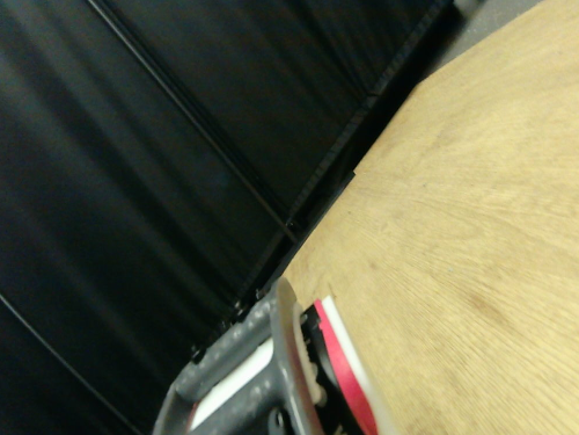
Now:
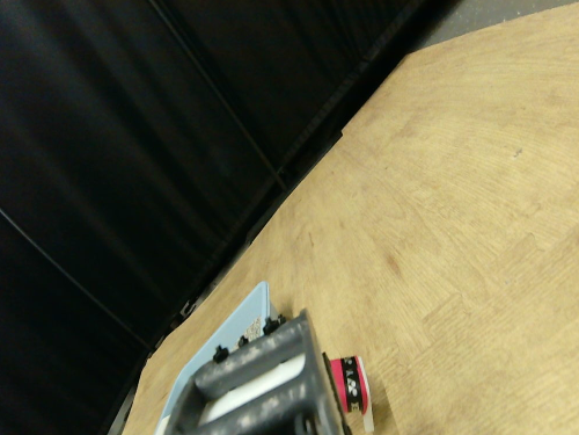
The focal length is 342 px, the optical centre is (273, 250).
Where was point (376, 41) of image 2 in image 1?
[383, 75]
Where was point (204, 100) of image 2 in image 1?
[199, 150]
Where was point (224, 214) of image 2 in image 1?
[228, 274]
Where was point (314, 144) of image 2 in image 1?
[327, 187]
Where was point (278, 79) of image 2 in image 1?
[279, 122]
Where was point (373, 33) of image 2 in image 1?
[378, 68]
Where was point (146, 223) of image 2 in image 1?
[137, 292]
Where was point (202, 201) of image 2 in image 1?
[202, 261]
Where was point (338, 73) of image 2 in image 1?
[345, 111]
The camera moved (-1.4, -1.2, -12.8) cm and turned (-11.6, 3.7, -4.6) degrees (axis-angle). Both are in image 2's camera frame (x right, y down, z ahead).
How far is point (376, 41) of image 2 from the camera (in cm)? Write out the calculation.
Same point in image 1: (383, 75)
Lens distortion: small
Corrected for the turn = (383, 75) rotated by (11.6, -3.7, 4.6) degrees = (390, -8)
Shift in y = -8 - 41 = -49 px
Pixels from centre = -8 - 250 = -258 px
Depth = (focal length * move down - pixels from centre * move ahead) / shift = (342 * (-1.2) - (-258) * (-12.8)) / (-49) = (-410.4 - 3302.4) / (-49) = -3712.8 / (-49) = 75.8 cm
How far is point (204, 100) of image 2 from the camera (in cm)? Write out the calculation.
Same point in image 1: (199, 150)
Lens distortion: small
Corrected for the turn = (199, 150) rotated by (11.6, -3.7, 4.6) degrees = (180, 59)
Shift in y = 59 - 100 = -41 px
Pixels from centre = 59 - 250 = -191 px
Depth = (focal length * move down - pixels from centre * move ahead) / shift = (342 * (-1.2) - (-191) * (-12.8)) / (-41) = (-410.4 - 2444.8) / (-41) = -2855.2 / (-41) = 69.6 cm
